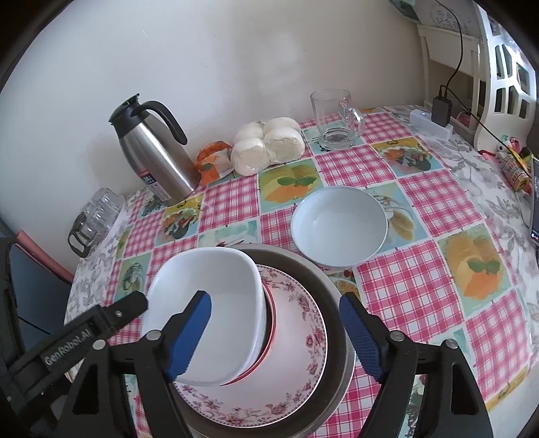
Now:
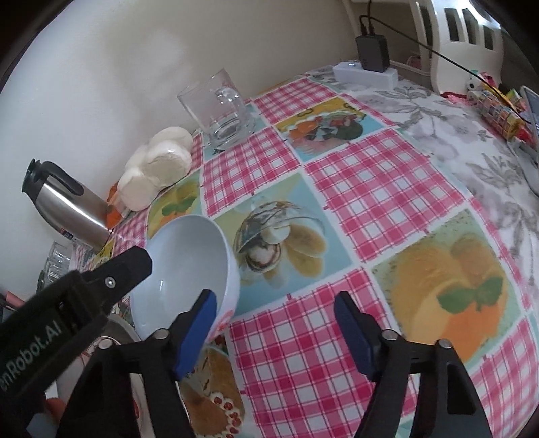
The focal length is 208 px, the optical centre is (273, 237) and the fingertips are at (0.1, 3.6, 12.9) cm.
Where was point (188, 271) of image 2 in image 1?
[342, 223]
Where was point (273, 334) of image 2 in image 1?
[387, 269]
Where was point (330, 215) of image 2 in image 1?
[415, 210]
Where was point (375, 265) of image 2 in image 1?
[439, 239]
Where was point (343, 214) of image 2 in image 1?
[421, 211]
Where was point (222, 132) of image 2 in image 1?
[328, 136]
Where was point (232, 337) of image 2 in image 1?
[359, 271]
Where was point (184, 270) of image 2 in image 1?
[338, 222]
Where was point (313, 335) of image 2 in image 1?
[410, 271]
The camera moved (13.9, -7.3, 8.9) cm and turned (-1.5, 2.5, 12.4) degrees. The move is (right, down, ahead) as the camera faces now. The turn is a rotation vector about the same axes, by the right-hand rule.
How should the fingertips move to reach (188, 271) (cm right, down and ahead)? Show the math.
Match in image 1: (342, 223)
Lens distortion: small
Corrected for the turn = (342, 223) rotated by (1.5, -2.5, -12.4) degrees = (327, 204)
Shift in x = 327 − 188 = 139 px
Pixels from centre = 327 − 273 = 54 px
Depth = (focal length × move right − pixels from centre × move ahead) / shift = (208 × 13.9 − 54 × 8.9) / 139 = (2891.2 − 480.6) / 139 = 2410.6 / 139 = 17.3 cm
Right of the camera ≈ -7.5 cm
Down from the camera ≈ 3.0 cm
Offset = (right, down, depth) − fingertips = (-7.5, 3.0, 17.3) − (0.1, 3.6, 12.9) = (-7.6, -0.6, 4.4) cm
Would closing now pinch that exact spot? no
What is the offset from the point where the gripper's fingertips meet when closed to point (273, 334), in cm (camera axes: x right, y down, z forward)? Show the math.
Match in image 1: (387, 269)
Lens distortion: too large to triangulate
Estimated depth ≈ 14.9 cm
Right of the camera ≈ 0.0 cm
Down from the camera ≈ 7.5 cm
Offset = (right, down, depth) − fingertips = (0.0, 7.5, 14.9) − (0.1, 3.6, 12.9) = (-0.1, 3.9, 2.0) cm
Would closing now pinch that exact spot? no
